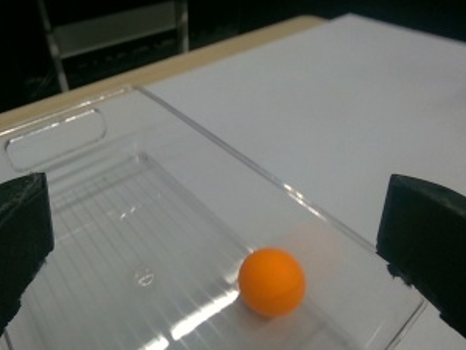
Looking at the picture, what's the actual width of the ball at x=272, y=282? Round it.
about 4 cm
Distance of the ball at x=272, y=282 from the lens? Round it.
about 20 cm
